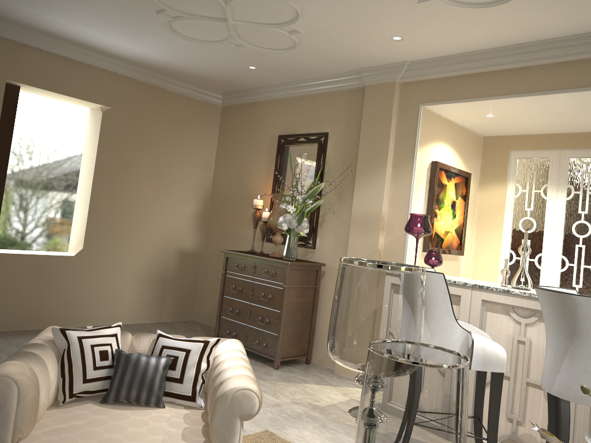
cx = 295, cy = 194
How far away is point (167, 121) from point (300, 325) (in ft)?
7.80

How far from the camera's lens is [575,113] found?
352 cm

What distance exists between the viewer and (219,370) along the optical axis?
73.8 inches

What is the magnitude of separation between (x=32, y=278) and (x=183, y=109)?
208cm

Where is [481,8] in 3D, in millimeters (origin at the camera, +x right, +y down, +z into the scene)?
(1001, -999, 2747)

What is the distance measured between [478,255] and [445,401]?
3.61 metres

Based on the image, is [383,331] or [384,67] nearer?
[383,331]

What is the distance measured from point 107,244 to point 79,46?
173 cm

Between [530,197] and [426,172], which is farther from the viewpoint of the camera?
[530,197]

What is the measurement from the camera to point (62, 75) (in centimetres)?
425

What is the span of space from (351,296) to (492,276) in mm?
3384

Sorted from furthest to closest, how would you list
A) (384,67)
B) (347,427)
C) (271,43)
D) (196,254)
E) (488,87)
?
1. (196,254)
2. (384,67)
3. (271,43)
4. (488,87)
5. (347,427)

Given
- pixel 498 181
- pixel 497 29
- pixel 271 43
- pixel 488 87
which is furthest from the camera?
pixel 498 181

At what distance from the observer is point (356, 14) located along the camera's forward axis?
3.06m

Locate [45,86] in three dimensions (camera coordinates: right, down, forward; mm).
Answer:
(-2032, -874, 4160)

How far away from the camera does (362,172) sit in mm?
3978

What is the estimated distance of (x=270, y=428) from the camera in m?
2.69

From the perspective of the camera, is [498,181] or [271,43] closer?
[271,43]

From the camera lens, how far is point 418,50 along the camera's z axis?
11.6 ft

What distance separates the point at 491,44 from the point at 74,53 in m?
3.28

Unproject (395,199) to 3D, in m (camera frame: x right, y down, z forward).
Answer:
(0.75, 0.04, 3.81)

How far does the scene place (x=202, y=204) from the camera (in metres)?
5.32

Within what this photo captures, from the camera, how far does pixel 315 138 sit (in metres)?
4.40
